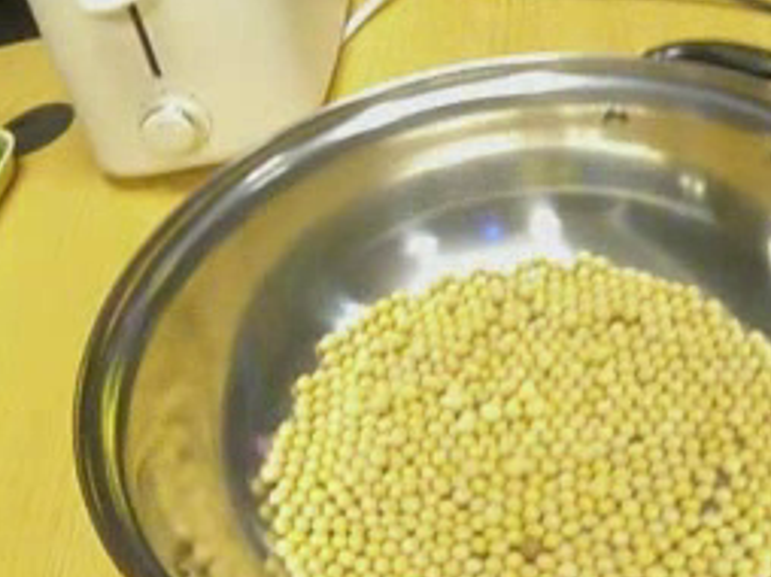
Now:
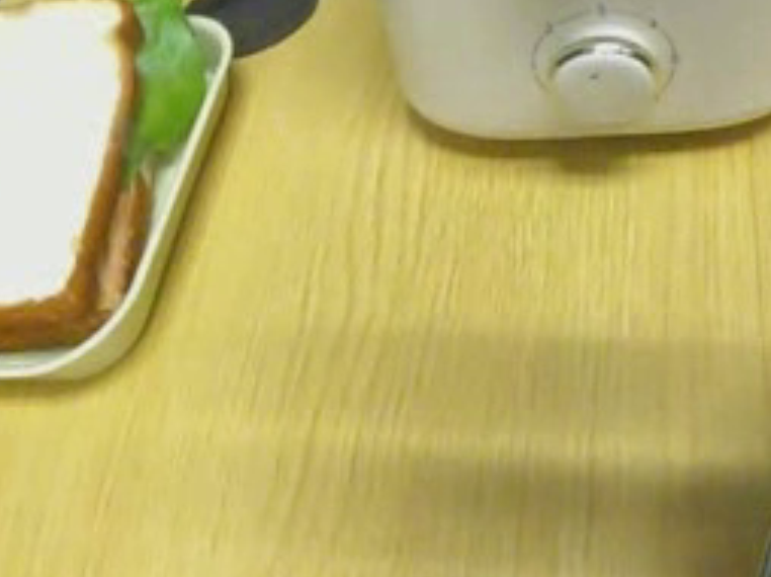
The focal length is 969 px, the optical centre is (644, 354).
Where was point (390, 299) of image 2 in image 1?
[69, 262]
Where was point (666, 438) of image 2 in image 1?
hidden
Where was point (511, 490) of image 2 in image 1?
hidden
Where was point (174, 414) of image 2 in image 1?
out of view
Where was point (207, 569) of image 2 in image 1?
out of view
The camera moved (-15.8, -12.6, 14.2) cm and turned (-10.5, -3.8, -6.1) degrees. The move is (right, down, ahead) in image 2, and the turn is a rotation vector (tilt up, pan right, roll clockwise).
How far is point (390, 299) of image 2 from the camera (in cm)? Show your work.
In image 1: (69, 262)
Lens distortion: too large to triangulate
Depth by eye ≈ 23.4 cm
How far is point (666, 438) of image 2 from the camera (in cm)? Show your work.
In image 1: hidden, so can't triangulate
Depth by eye ≈ 21.5 cm
